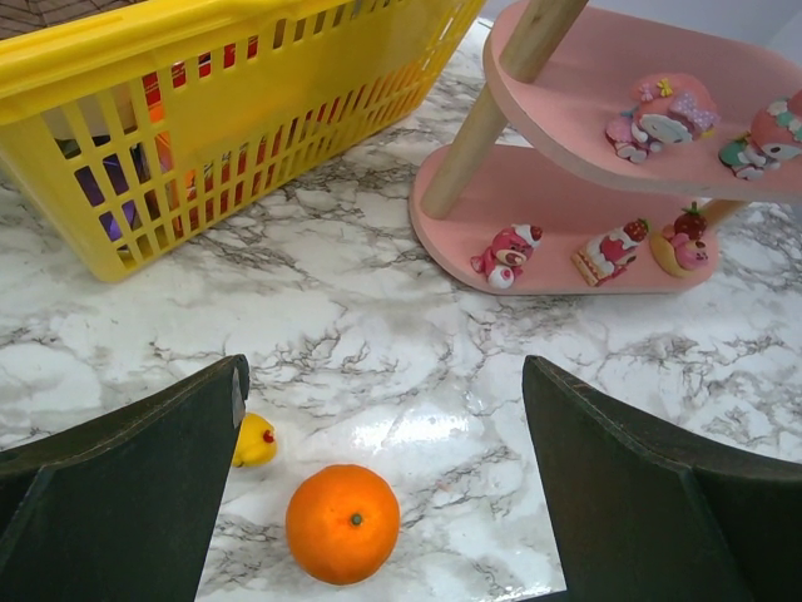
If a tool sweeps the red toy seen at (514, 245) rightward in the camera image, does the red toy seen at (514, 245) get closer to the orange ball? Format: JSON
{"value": "no"}

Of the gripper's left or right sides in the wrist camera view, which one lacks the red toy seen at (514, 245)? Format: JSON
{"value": "left"}

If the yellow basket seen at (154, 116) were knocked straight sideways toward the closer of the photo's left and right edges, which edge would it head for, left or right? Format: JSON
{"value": "left"}

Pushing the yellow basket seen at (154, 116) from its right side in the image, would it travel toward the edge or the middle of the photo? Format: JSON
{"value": "the edge"}

